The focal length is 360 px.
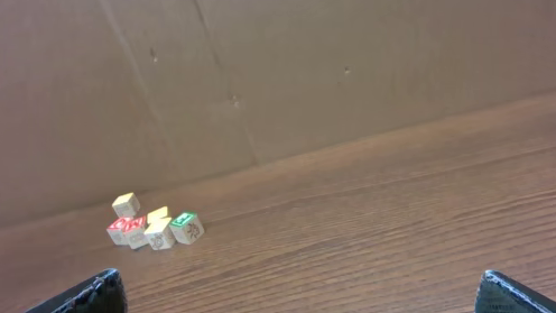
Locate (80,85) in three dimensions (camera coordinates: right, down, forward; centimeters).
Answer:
(-33.9, -12.2, 64.2)

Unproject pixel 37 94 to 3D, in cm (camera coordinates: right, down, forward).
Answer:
(-42.0, -10.8, 65.8)

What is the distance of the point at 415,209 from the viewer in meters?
0.41

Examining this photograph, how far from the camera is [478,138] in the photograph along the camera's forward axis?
1.648ft

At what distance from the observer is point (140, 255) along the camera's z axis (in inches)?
20.23

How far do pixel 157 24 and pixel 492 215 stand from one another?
53.8 centimetres

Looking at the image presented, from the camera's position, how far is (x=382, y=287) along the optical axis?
32.3 cm

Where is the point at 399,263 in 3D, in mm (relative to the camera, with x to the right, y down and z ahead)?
(117, 102, 343)

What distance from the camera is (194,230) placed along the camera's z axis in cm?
49.8

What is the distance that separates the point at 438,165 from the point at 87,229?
1.907 ft

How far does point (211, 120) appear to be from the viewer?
2.114 feet

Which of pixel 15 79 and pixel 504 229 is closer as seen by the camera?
pixel 504 229

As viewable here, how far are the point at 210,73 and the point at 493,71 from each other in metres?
0.46

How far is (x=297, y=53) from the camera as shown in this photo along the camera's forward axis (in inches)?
22.79

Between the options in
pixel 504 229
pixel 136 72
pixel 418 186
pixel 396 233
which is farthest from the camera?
pixel 136 72

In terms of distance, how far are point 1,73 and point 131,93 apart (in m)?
0.23

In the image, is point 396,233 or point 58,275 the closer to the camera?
point 396,233

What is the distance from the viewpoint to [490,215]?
1.170ft

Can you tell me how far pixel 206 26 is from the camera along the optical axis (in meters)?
0.58

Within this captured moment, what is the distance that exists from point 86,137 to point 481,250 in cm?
66.0

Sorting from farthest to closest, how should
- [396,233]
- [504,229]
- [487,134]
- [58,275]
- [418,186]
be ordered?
[58,275]
[487,134]
[418,186]
[396,233]
[504,229]

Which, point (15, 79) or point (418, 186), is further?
point (15, 79)

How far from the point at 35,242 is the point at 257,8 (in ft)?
1.85
